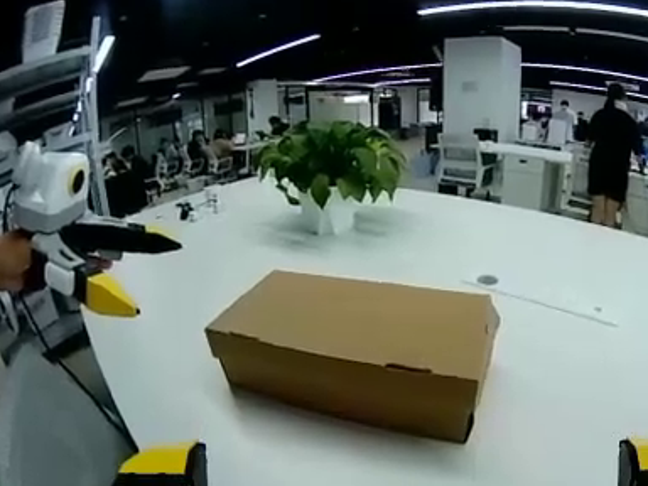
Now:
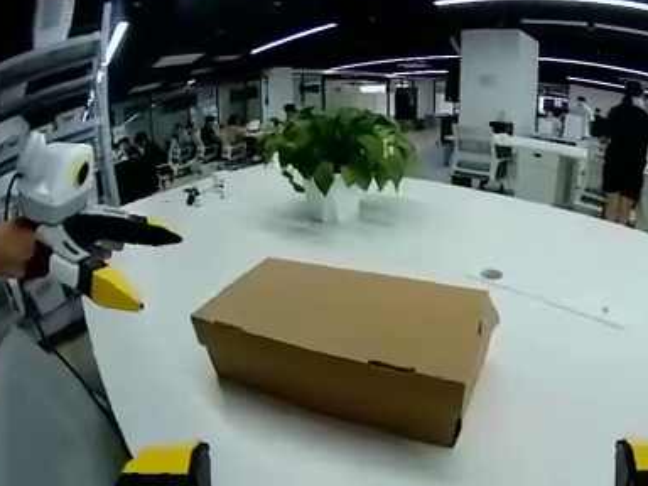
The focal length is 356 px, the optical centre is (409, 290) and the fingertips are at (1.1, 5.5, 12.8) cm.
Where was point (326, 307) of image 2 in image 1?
[338, 316]
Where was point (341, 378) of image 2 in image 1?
[357, 382]
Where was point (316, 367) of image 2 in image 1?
[331, 372]
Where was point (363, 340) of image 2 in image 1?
[374, 344]
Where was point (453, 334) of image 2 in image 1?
[460, 336]
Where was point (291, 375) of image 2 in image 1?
[306, 381]
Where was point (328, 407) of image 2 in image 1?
[342, 411]
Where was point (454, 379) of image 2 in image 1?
[468, 377]
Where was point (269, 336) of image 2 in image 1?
[284, 345]
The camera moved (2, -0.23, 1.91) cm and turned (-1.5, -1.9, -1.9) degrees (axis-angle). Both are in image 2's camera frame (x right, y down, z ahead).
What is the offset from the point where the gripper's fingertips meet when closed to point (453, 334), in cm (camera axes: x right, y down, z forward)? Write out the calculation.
In image 1: (460, 336)
Lens distortion: too large to triangulate
Depth ≈ 31.9 cm
Right of the camera = (x - centre x) · depth / focal length = (453 - 409) · 31.9 / 356 = 3.9 cm
Down from the camera = (y - centre y) · depth / focal length = (334 - 290) · 31.9 / 356 = 3.9 cm
Offset = (right, down, depth) - fingertips = (3.9, 3.9, 31.9) - (1.1, 5.5, 12.8) = (2.8, -1.6, 19.1) cm
Would the fingertips close on that exact spot? no
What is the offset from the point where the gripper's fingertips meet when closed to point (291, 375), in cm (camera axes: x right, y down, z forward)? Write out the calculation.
In image 1: (306, 381)
Lens distortion: too large to triangulate
Depth ≈ 32.7 cm
Right of the camera ≈ -11.6 cm
Down from the camera ≈ 8.3 cm
Offset = (right, down, depth) - fingertips = (-11.6, 8.3, 32.7) - (1.1, 5.5, 12.8) = (-12.7, 2.8, 19.9) cm
Would the fingertips close on that exact spot? no
